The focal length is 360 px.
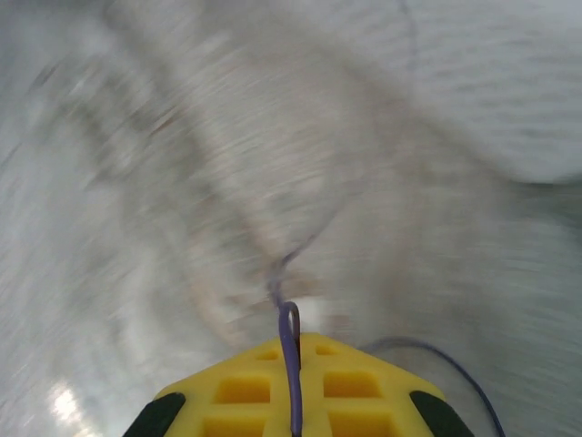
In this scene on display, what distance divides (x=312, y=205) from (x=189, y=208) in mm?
63

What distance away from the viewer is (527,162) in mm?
178

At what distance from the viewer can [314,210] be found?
180 mm

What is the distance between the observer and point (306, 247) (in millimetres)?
173

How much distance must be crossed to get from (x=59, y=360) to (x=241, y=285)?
0.087 meters

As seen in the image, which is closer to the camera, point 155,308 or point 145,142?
point 155,308

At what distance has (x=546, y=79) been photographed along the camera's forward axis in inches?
7.71

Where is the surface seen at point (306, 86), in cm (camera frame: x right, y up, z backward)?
(0.9, 7.8, -21.0)

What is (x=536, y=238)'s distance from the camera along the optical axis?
0.169 metres

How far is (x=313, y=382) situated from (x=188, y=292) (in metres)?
0.112

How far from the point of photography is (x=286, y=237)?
0.175m

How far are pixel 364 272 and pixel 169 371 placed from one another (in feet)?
0.320

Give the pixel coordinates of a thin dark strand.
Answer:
(289, 328)

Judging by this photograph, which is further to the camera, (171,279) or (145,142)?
(145,142)

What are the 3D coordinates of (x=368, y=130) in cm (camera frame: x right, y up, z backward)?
(4.2, 4.9, -19.6)

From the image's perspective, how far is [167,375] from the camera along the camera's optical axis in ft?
0.503

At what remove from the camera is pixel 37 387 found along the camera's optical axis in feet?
0.505

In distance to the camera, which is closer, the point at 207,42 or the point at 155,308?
the point at 155,308
